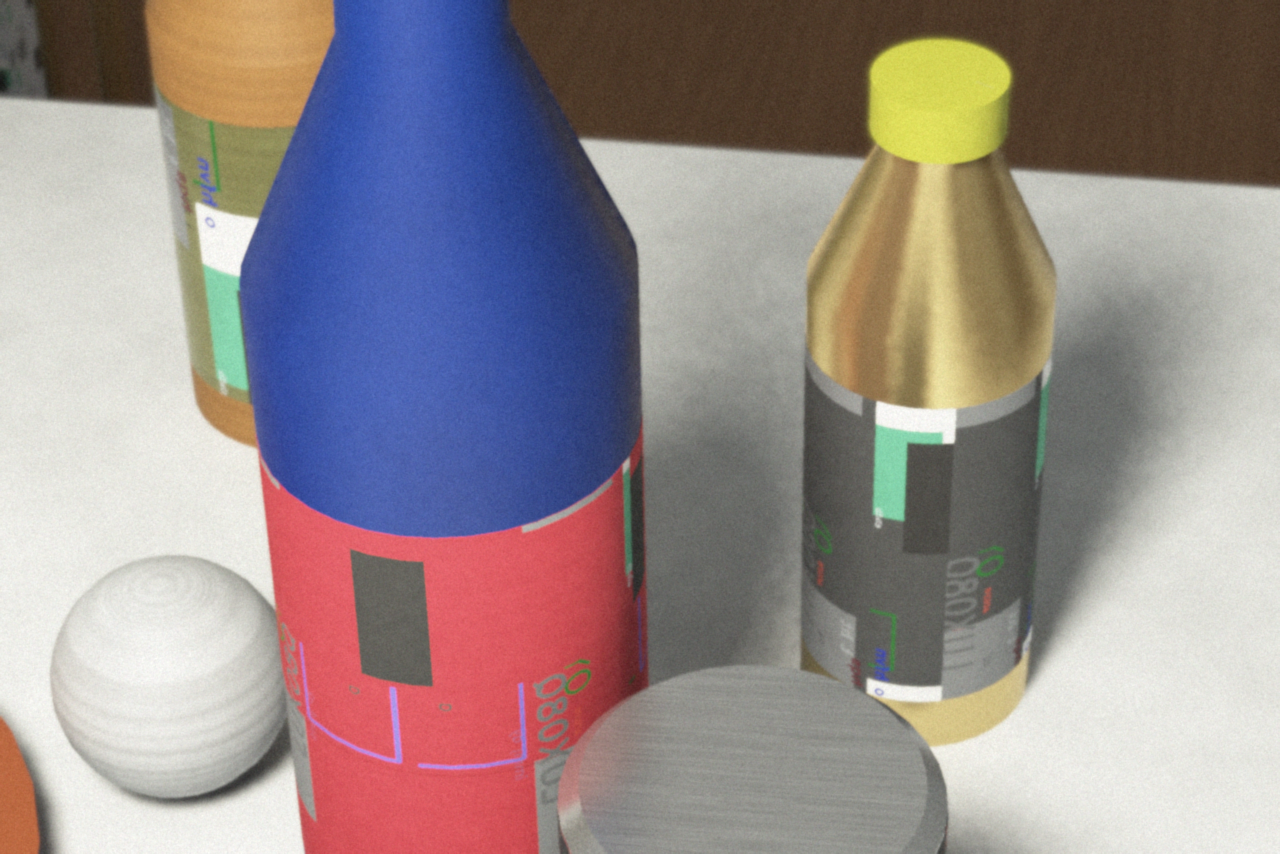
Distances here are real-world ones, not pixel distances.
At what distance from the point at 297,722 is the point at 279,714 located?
0.296ft

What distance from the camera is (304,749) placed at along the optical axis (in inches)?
26.06

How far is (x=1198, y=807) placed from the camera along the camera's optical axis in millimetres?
756

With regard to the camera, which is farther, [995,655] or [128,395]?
[128,395]

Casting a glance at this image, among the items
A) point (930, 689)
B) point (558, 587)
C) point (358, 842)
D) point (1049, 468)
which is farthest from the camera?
point (1049, 468)

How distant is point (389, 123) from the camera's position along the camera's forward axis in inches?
22.48

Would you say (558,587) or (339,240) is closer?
(339,240)

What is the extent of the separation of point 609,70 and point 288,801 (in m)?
1.703

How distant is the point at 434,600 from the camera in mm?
613

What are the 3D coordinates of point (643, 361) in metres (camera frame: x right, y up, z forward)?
(0.001, 0.018, 0.900)

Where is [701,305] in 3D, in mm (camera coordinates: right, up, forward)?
(18, 35, 921)

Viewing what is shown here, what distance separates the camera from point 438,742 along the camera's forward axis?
25.02 inches

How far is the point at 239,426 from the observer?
870 millimetres

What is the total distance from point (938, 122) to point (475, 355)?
146 mm

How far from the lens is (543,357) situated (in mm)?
586

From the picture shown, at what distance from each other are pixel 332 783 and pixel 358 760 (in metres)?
0.014

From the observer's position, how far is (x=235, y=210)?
82.4 centimetres

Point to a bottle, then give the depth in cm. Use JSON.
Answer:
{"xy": [927, 405], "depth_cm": 71.1}
